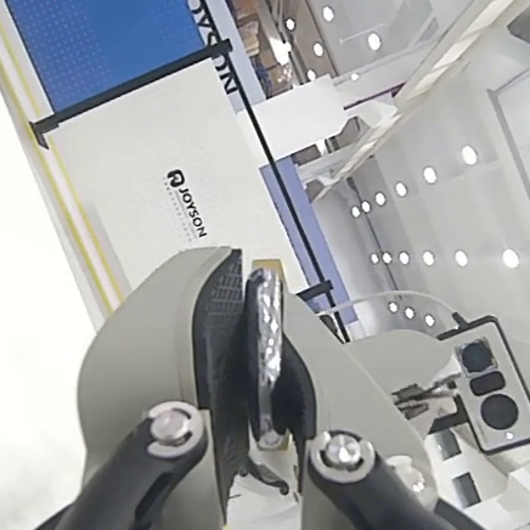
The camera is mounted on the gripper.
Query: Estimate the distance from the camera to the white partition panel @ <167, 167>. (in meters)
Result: It's 3.074m away.
